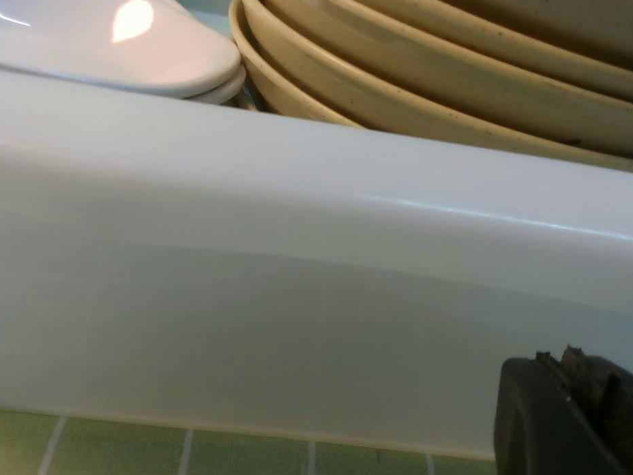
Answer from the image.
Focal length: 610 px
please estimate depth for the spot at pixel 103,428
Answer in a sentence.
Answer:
The distance between the camera and the spot at pixel 103,428 comes out to 0.231 metres.
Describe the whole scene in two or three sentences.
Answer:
A glossy white wall, like the side of a bin or sink, stretches across the middle of the view. Behind its top edge are stacked tan dishes on the right and smooth white dishes on the left. A green surface with pale lines runs along the bottom, and a dark gripper part shows at the lower right.
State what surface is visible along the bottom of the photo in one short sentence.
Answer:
It is a green surface marked with pale lines.
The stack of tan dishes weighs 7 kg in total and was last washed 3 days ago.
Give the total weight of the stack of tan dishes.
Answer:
7 kg
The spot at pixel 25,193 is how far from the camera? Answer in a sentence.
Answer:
The distance between the lens and the spot at pixel 25,193 is 0.138 metres.
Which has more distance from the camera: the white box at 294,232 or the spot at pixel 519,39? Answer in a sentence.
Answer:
Measured from the camera, the farther of the spot at pixel 519,39 and the white box at 294,232 is the spot at pixel 519,39.
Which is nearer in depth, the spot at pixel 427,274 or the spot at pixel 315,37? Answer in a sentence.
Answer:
Of the spot at pixel 427,274 and the spot at pixel 315,37, the one in front from the camera's view is the spot at pixel 427,274.
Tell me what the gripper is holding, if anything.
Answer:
Nothing that can be seen.
